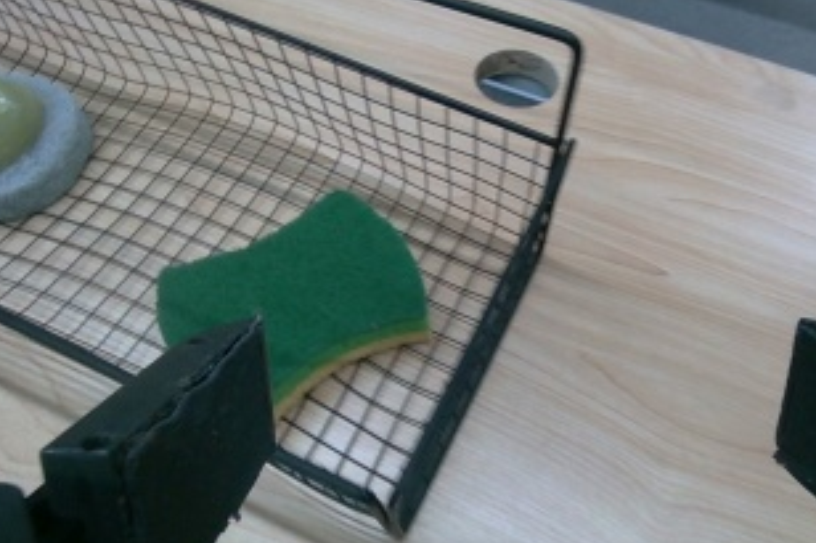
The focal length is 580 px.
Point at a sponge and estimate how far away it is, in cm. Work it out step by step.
Position in the image: (327, 276)
Edge pixels: (262, 240), (325, 377)
Apparent span = √((325 − 262)² + (377 − 240)²) = 151 px
Actual span ≈ 6.3 cm
Distance from the camera = focal length × actual span / apparent span = 580 × 6.3 / 151 = 24.2 cm
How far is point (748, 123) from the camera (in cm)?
32.7
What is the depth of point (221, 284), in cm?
22.7
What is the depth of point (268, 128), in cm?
30.5
